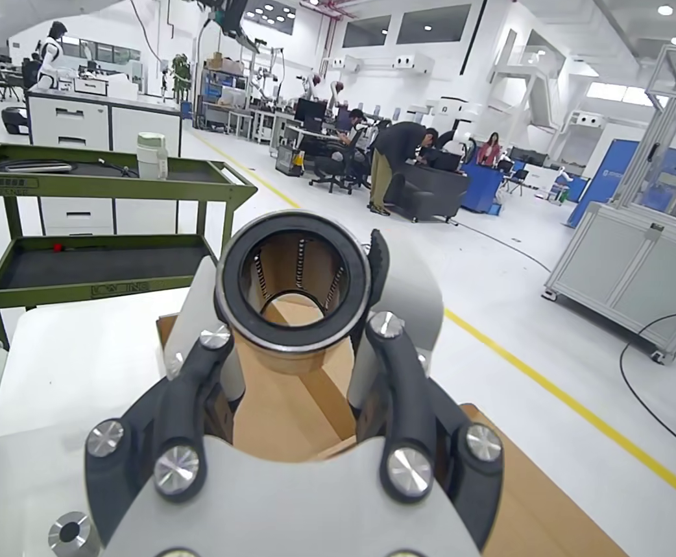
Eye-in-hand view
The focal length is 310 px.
Prompt: What's the depth to the green cart located at column 98, row 187 (centimeters)?
Response: 70.2 cm

Prompt: Looking at this photo, is point column 96, row 35 or the brown box located at column 539, row 544 farther from where the picture was taken?
Response: point column 96, row 35

Prompt: Depth-wise, which is further back, point column 556, row 72 or point column 66, row 103?
Response: point column 556, row 72

Prompt: Tell me which of point column 198, row 394 and point column 264, row 204 sits nearer to the lens.
Response: point column 198, row 394

Prompt: Along the viewing direction, how far away is point column 499, row 547 (centimeters)?
Response: 36.8 cm

Prompt: What is the depth value of point column 574, row 498 (centimeters)?
Response: 114.9 cm

